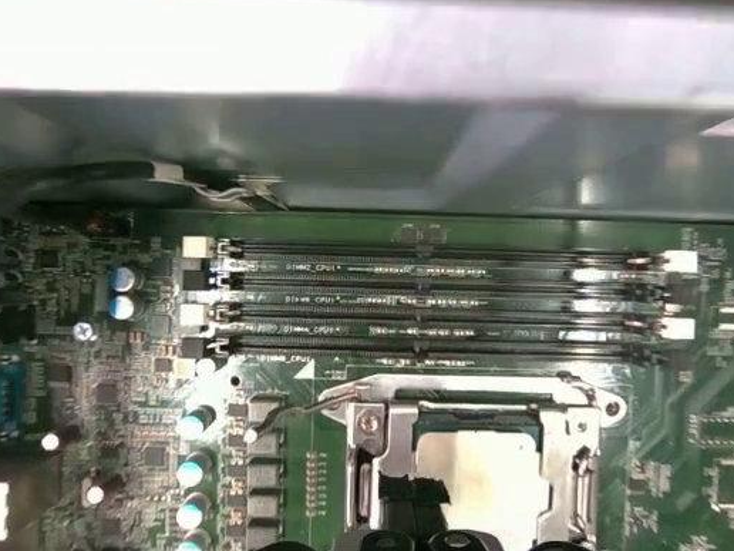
A string stretched from the point at column 360, row 237 to the point at column 444, row 342 would measure 45 millimetres.
Along the camera's viewing axis, the point at column 484, row 247 is 188 millimetres out.
The distance of the point at column 22, row 376 from the point at column 313, row 352 is about 98 millimetres.
Looking through the camera, the point at column 360, row 237 is about 189 millimetres away.
The point at column 414, row 218 sits 188 millimetres from the camera.
The point at column 177, row 541 lies at roughly 189 millimetres from the camera.
The 3D distance between the point at column 177, row 541 and the point at column 484, row 247 comes to 144 millimetres.
